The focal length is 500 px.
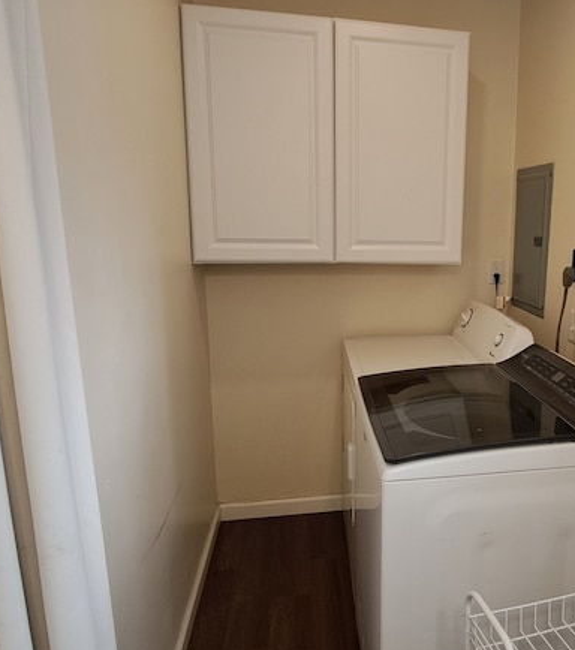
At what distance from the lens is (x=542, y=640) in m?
1.27

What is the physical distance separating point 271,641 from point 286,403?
1025 mm

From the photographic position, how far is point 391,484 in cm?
119

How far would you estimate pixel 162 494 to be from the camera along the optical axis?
1.63m

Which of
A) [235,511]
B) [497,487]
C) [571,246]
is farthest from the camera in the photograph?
[235,511]

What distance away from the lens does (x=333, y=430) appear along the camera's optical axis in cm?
259

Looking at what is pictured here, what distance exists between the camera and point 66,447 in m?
0.83

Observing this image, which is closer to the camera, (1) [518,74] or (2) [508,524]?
(2) [508,524]

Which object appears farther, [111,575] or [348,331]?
[348,331]

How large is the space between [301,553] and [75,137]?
2.00 meters

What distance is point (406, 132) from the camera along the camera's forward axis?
200 cm

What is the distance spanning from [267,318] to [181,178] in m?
0.77

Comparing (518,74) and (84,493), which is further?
(518,74)

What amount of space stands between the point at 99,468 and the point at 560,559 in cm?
116

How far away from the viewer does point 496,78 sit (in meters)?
2.29

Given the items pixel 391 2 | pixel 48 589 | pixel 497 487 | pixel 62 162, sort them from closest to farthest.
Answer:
1. pixel 48 589
2. pixel 62 162
3. pixel 497 487
4. pixel 391 2

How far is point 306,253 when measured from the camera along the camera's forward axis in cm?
208

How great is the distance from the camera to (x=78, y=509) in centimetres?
87

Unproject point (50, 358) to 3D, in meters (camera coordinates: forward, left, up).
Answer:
(0.78, 0.33, -0.05)

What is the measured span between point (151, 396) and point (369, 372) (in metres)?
0.76

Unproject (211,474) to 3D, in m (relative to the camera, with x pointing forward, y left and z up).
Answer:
(2.53, 0.35, -0.72)

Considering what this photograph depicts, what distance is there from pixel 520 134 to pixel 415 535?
77.3 inches

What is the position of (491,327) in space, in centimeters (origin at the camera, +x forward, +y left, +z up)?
(201, -86, -1)
